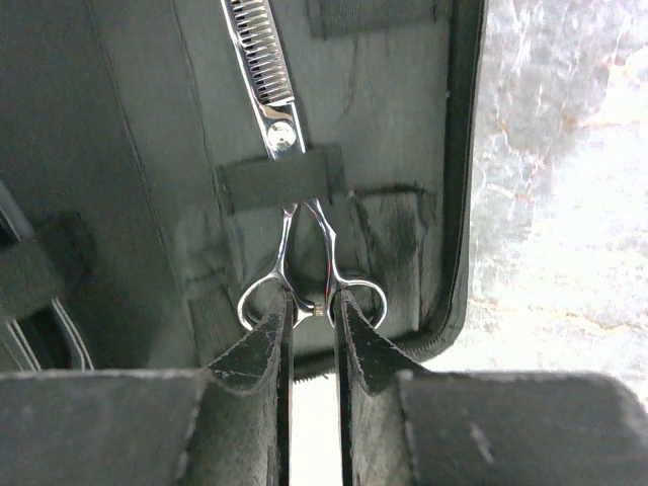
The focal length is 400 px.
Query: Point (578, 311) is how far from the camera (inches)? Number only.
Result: 6.3
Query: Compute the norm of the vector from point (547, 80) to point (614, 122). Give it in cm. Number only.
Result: 2.9
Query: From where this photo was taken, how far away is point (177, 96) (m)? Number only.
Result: 0.125
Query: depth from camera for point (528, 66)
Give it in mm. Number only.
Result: 127
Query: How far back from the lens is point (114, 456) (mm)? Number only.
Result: 30
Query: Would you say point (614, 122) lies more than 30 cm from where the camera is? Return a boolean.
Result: False
